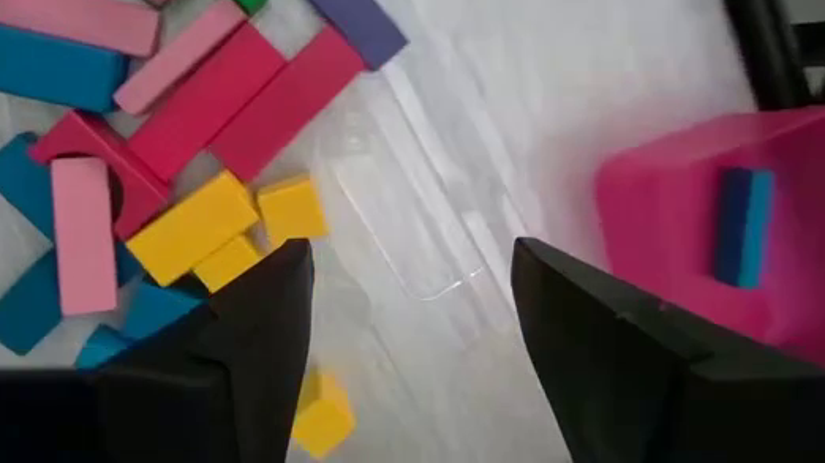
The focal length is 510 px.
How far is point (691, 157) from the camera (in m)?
0.28
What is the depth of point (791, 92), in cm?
32.1
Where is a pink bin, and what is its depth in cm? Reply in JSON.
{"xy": [677, 212], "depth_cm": 33.5}
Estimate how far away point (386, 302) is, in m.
0.31
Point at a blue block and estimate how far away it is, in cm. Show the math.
Location: (743, 225)
Endpoints: (737, 286), (747, 168)
Size in the image = sqrt((747 - 737)^2 + (286 - 168)^2) = 118 px
Actual size ≈ 7.5 cm
Depth = focal length * actual size / size in the image = 510 * 7.5 / 118 = 32.4 cm
